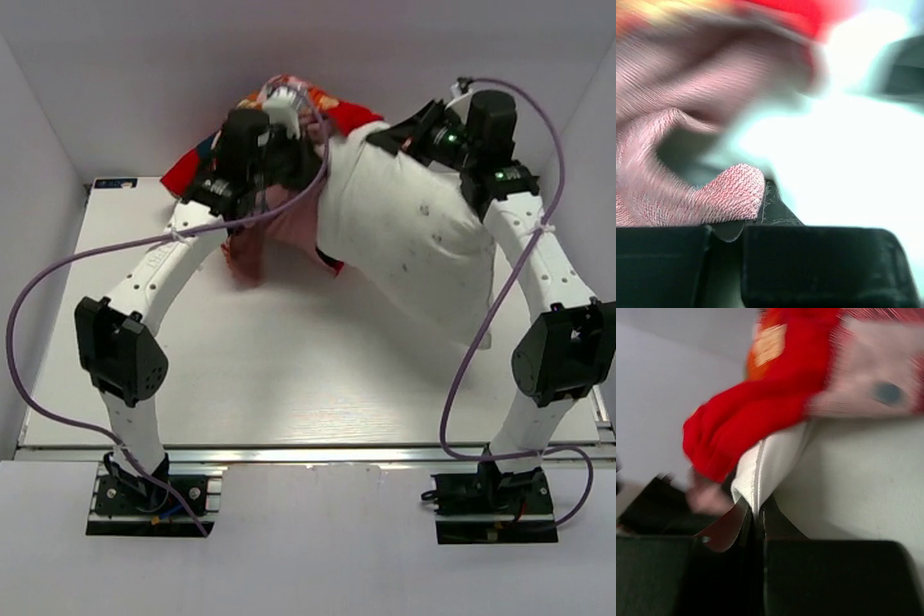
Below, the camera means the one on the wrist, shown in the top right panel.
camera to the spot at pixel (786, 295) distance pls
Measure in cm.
~2.9 cm
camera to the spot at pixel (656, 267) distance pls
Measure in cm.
~3.2 cm
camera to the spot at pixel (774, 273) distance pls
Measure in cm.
~3.1 cm
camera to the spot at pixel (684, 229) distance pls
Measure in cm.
~3.5 cm
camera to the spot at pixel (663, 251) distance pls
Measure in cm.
~3.3 cm
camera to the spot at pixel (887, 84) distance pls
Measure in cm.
~14.9 cm
